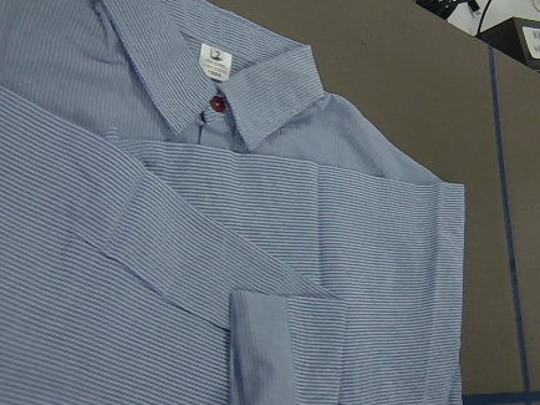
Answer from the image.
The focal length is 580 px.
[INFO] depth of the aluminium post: aluminium post not visible
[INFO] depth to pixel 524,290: 61.2 cm
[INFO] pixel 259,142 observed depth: 43.7 cm
